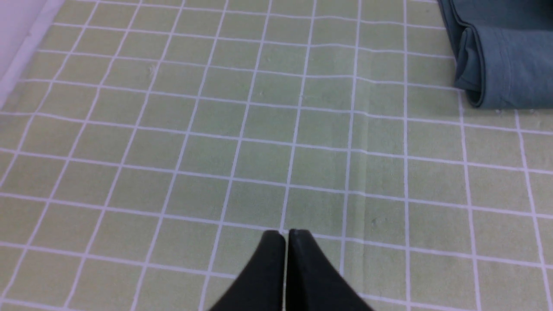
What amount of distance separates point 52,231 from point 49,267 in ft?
0.10

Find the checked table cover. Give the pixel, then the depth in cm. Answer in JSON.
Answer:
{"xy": [181, 143], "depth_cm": 34.8}

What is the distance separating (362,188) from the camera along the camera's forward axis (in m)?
0.32

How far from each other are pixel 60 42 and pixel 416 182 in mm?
382

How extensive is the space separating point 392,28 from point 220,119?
0.679ft

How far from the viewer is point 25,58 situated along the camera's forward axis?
0.40 m

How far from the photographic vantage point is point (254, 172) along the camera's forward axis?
1.091ft

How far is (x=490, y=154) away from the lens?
0.34 m

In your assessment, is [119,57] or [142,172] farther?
[119,57]

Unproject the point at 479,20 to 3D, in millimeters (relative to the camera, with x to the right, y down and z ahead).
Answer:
(208, -145, 407)

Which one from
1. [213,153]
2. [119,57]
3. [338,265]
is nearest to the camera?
[338,265]

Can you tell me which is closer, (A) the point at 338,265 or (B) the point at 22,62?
(A) the point at 338,265

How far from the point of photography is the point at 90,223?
313 millimetres

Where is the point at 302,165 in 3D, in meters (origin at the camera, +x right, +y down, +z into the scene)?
(0.021, 0.004, 0.335)

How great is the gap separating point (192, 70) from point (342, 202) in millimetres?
200

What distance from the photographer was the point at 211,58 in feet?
1.31

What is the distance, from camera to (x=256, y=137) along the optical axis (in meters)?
0.35

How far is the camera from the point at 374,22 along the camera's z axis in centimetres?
41.7
